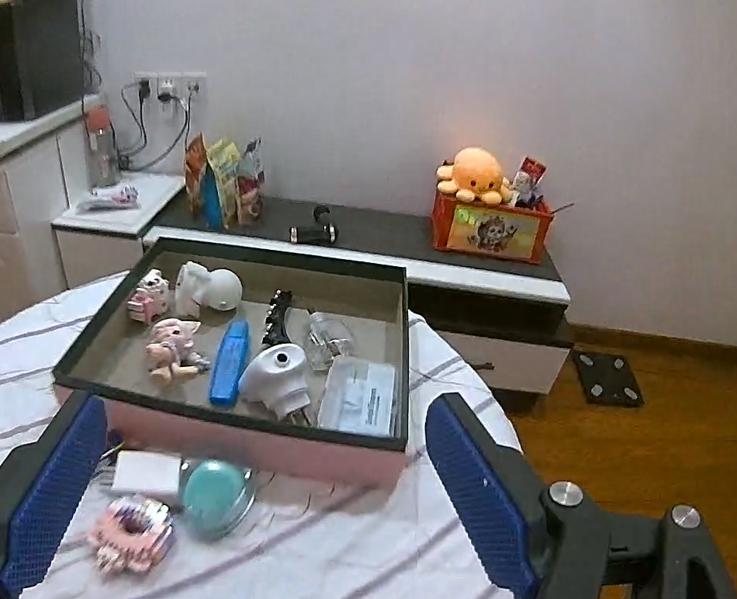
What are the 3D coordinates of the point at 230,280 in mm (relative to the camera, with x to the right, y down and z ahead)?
(-140, -19, 475)

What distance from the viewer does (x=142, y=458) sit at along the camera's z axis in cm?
31.2

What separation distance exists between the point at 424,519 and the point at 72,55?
1.504 meters

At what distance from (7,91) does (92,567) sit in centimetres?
132.0

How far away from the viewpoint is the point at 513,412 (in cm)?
140.8

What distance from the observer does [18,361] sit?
0.376 m

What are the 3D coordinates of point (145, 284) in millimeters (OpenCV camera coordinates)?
(-224, -14, 446)

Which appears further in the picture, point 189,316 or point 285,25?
point 285,25

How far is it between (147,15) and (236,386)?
1.320m

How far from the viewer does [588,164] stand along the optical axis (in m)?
1.388

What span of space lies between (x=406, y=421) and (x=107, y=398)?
22.4 cm

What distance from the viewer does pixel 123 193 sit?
1260 mm

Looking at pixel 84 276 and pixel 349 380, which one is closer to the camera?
pixel 349 380

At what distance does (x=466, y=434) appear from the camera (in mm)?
102

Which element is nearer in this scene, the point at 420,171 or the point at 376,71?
the point at 376,71

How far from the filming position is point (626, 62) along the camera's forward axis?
1195 mm

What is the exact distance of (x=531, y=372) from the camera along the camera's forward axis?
1338 mm
